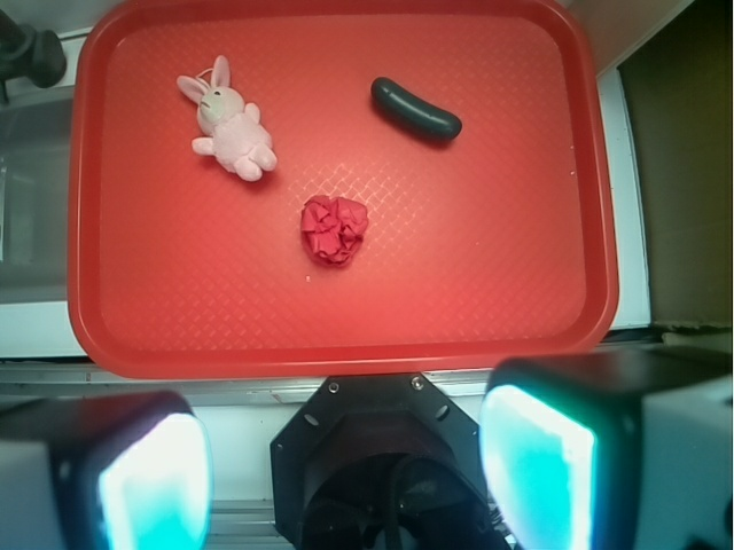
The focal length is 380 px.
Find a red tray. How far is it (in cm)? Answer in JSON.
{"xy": [344, 344], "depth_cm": 27.8}
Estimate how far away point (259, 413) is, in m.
0.278
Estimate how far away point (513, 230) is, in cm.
28.6
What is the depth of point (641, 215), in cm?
29.3
